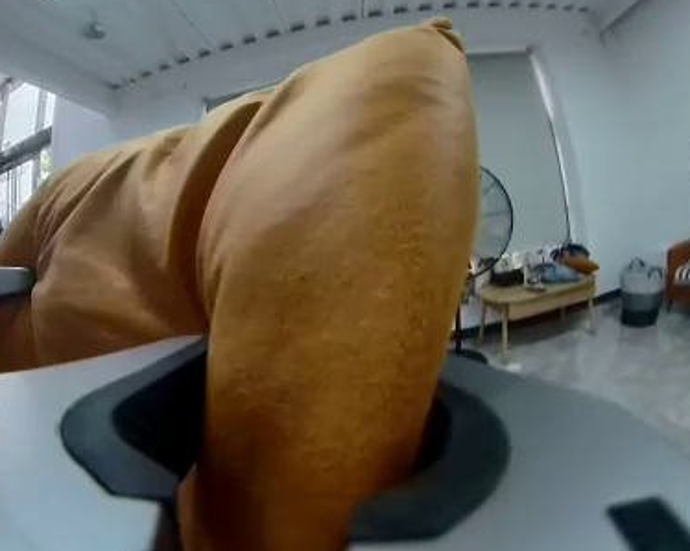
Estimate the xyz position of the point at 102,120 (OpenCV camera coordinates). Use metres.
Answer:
(-2.786, -1.682, 2.104)

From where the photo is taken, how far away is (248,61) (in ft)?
6.342

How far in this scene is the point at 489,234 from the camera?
168.2cm

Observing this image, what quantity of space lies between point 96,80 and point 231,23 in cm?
168.0

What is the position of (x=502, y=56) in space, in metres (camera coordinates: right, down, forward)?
(1.721, -2.056, 2.148)

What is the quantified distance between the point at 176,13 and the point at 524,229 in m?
3.532

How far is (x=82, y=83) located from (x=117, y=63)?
463mm

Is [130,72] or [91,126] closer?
[130,72]

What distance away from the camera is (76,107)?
2.030 meters

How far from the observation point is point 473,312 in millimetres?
2384

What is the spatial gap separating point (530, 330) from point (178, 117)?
381.2 centimetres

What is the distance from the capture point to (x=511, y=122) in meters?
2.279

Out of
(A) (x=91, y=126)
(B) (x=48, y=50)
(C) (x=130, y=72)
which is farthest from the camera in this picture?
(A) (x=91, y=126)

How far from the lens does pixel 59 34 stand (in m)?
0.908

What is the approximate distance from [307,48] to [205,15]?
933mm

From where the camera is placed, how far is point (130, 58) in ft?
5.086

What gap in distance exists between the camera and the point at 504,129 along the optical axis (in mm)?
2293

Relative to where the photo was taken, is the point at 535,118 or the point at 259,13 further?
the point at 535,118

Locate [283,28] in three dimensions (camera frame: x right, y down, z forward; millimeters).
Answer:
(-459, -2141, 1780)

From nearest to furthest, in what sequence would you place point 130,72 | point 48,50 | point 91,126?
1. point 48,50
2. point 130,72
3. point 91,126

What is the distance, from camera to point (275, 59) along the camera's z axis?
6.430 ft

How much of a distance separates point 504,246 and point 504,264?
79.5 cm

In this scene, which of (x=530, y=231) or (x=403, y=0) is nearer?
(x=403, y=0)
